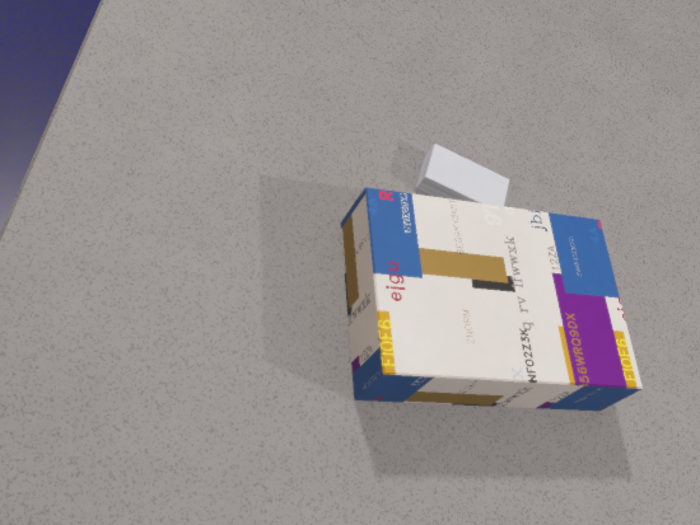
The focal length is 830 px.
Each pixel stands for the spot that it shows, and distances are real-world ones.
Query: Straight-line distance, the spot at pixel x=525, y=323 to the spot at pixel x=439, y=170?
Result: About 10.7 centimeters.
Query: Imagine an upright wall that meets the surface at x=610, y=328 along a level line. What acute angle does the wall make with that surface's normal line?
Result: About 0°.
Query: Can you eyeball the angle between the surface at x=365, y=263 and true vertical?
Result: About 1°.
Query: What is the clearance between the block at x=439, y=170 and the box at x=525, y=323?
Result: About 1.1 centimeters.
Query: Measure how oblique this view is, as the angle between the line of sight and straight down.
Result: About 35°.
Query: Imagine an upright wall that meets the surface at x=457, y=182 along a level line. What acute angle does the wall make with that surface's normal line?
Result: About 1°.
